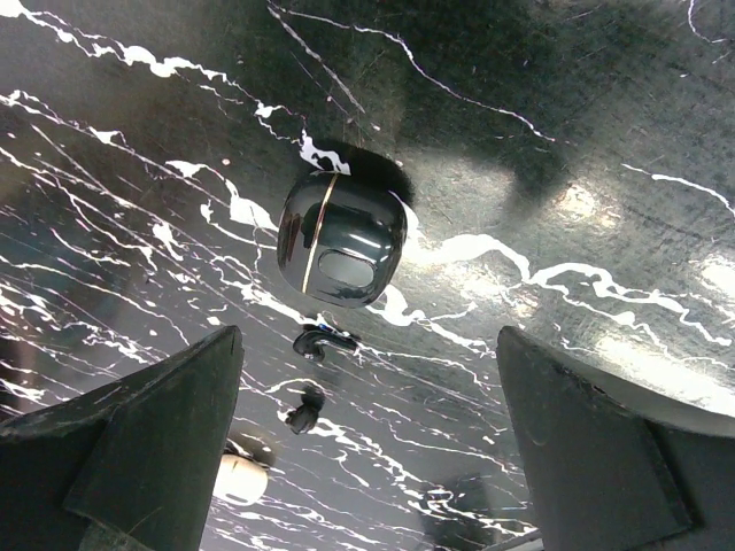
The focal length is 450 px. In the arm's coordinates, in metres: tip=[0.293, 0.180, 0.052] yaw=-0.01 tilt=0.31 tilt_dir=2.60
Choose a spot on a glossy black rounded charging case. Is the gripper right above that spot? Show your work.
Glossy black rounded charging case: at (342, 229)
Going straight down, the gripper lands at: (384, 291)
Error right in the image ≈ -0.014 m
Error up in the image ≈ 0.027 m
Image right, in the arm's axes = (cos(yaw), sin(yaw)) = (cos(-0.01), sin(-0.01)) = (1.000, -0.010)
Image up, in the arm's axes = (-sin(yaw), cos(yaw)) = (0.010, 1.000)
Move = error right * image right + error up * image up = -0.014 * (1.000, -0.010) + 0.027 * (0.010, 1.000) = (-0.014, 0.027) m
Goal = tip + move = (0.293, 0.180) + (-0.014, 0.027) = (0.279, 0.207) m
Length of the move = sqrt((-0.014)^2 + 0.027^2) = 0.030 m
Lined up (within 0.02 m)? 0.030 >= 0.02, so no
